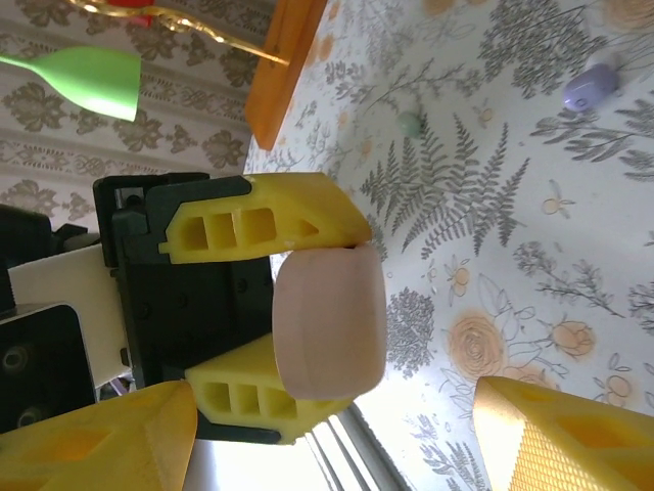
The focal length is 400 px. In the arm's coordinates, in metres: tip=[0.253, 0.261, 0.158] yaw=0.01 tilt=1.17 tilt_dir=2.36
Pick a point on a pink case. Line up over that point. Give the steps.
Pink case: pixel (327, 323)
Where the gripper would land: (629, 374)
Gap right in the image ≈ -0.005 m
Gap up in the image ≈ 0.017 m
Image right, in the arm's axes = (cos(yaw), sin(yaw)) = (cos(0.01), sin(0.01)) = (1.000, 0.010)
Image up, in the arm's axes = (-sin(yaw), cos(yaw)) = (-0.010, 1.000)
Move = gap right * image right + gap up * image up = -0.005 * (1.000, 0.010) + 0.017 * (-0.010, 1.000) = (-0.005, 0.017) m
New position = tip + move = (0.253, 0.261) + (-0.005, 0.017) = (0.248, 0.278) m
Length of the move = sqrt((-0.005)^2 + 0.017^2) = 0.018 m
Lined up before the move (within 0.02 m)? 0.018 < 0.02, so yes
